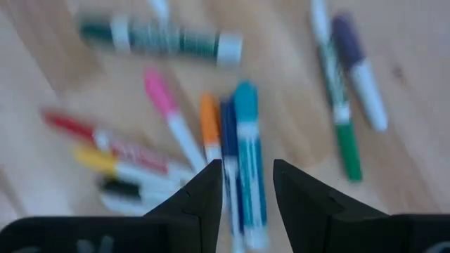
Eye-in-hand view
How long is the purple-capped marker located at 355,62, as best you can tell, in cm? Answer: 9.0 cm
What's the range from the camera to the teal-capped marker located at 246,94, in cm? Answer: 15.9 cm
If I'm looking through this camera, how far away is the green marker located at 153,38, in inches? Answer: 6.2 in
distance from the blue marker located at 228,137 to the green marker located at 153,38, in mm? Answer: 87 mm
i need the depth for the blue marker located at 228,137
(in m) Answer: 0.167 m
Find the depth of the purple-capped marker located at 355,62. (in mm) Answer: 159 mm
